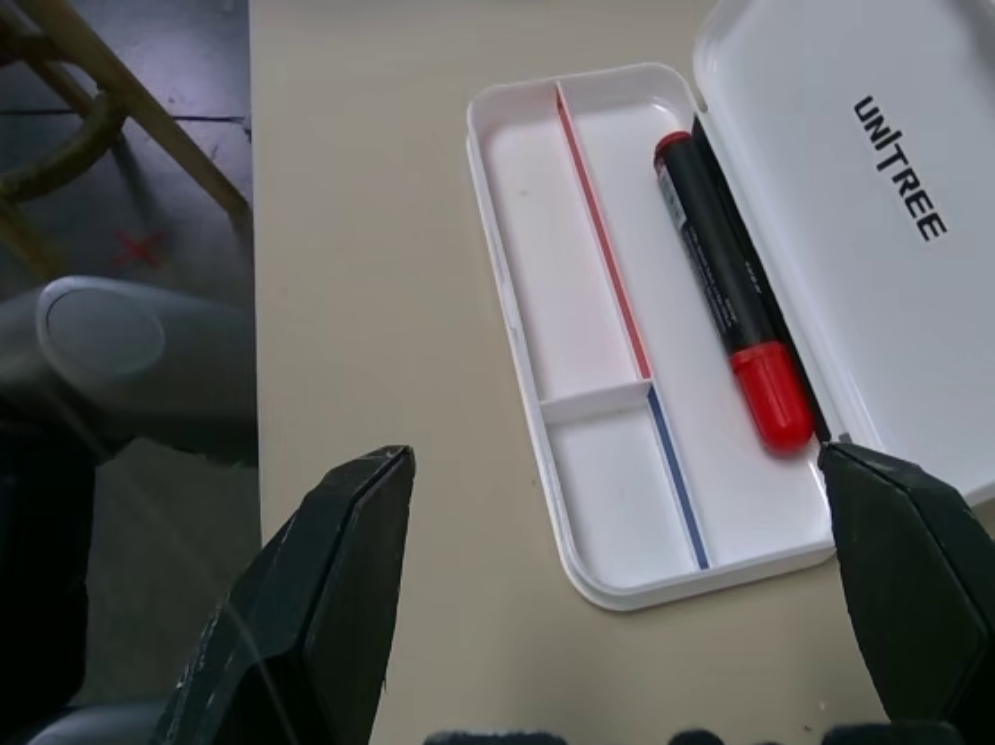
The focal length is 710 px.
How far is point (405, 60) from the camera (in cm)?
29.6
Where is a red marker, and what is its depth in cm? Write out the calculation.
Position in the image: (760, 358)
Edges: (708, 303), (756, 284)
Apparent size = √((756 - 708)² + (303 - 284)²) = 52 px
True size ≈ 1.7 cm
Depth = focal length · true size / apparent size = 710 · 1.7 / 52 = 23.2 cm
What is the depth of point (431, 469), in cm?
22.2
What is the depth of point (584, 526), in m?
0.211
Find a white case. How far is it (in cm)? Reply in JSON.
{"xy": [979, 354], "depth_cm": 18.0}
